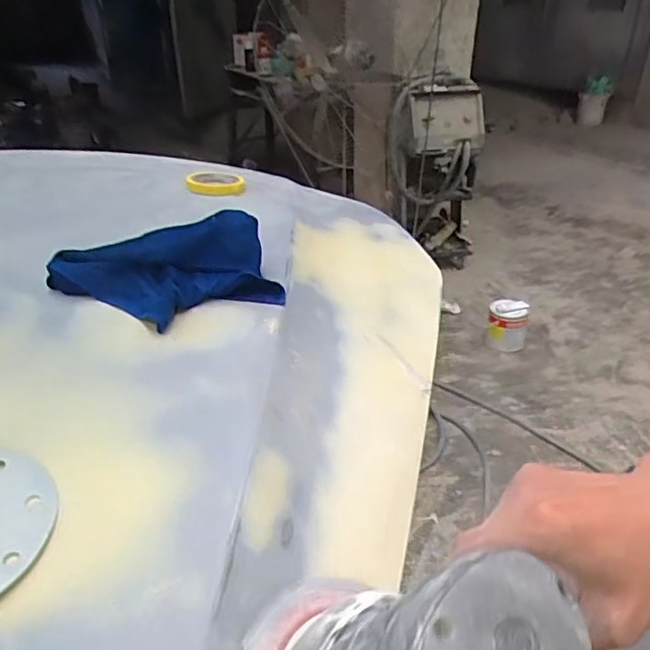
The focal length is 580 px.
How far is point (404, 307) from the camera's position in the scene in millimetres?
712

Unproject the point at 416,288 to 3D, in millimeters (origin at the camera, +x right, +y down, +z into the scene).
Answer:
(118, -48, 758)

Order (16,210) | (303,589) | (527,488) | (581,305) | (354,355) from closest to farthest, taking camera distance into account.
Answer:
(527,488), (303,589), (354,355), (16,210), (581,305)

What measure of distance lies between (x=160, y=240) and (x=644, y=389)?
1998 mm

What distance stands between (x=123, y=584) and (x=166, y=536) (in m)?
0.041

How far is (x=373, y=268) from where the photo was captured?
2.610 feet

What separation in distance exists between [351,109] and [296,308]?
2015 millimetres

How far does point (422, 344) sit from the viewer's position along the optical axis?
0.652m

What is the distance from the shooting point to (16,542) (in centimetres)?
38.9

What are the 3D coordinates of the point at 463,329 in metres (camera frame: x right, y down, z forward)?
(0.596, 0.021, 2.516)

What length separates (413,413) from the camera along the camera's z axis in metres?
0.561

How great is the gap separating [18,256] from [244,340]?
0.361m

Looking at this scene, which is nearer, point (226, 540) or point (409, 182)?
point (226, 540)

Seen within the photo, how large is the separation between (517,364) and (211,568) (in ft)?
6.792

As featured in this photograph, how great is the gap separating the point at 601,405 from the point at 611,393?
0.101 meters

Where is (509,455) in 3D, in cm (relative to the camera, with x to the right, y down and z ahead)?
(57.4, 40.5, 181.5)

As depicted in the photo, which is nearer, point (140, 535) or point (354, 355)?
point (140, 535)

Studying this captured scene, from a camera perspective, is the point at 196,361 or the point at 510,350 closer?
the point at 196,361

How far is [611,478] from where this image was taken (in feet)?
1.074

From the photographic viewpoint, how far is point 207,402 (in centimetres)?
51.0

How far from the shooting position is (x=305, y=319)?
646 millimetres

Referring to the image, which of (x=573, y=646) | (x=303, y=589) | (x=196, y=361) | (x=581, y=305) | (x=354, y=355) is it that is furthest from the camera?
(x=581, y=305)

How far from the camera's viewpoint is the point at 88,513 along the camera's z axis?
41.2 cm
